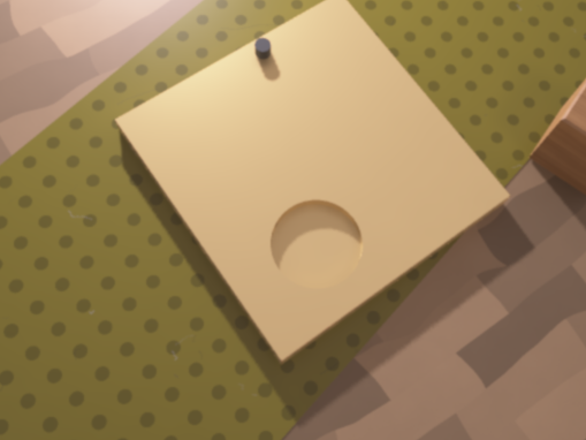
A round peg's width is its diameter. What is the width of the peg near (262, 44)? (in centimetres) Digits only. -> 1.0
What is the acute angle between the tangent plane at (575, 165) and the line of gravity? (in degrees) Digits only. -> 0
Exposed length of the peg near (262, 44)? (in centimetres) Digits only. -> 0.9
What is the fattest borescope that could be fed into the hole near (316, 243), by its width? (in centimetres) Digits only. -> 5.3
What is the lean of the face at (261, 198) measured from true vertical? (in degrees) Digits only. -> 90
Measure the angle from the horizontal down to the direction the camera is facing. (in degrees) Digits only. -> 72
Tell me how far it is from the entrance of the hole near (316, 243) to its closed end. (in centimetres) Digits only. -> 0.8
